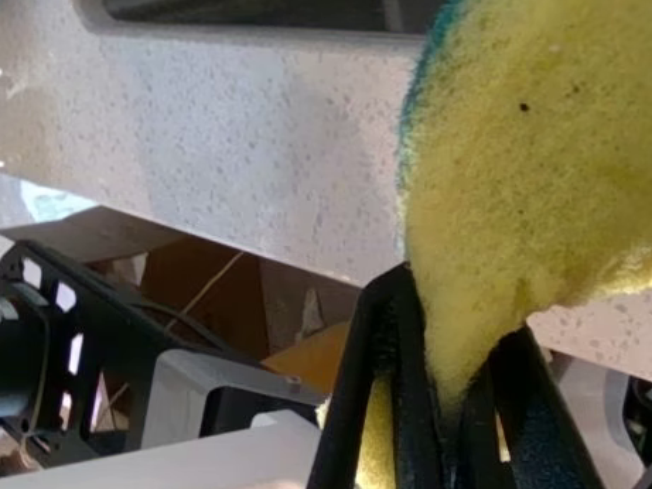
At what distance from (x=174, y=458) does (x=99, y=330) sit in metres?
0.230

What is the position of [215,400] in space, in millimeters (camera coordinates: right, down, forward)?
(-65, 92, 533)

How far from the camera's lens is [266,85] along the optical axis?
396 millimetres

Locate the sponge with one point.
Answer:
[627,98]

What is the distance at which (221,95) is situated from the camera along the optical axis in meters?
0.422

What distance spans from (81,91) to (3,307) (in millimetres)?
209

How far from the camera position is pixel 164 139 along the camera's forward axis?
468 millimetres

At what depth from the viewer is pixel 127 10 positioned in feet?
1.639

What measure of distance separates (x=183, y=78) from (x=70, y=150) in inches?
5.54

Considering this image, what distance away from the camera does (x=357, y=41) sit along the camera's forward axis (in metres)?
0.355

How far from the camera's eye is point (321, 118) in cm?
37.5

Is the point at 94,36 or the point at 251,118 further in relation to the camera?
the point at 94,36

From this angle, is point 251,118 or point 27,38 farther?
point 27,38

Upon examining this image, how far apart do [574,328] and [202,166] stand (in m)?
0.211

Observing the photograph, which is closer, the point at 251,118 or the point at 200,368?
the point at 251,118

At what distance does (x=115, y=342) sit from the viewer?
2.027 ft

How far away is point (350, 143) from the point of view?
368mm

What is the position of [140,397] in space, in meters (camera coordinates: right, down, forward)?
(-0.119, 0.099, 0.583)
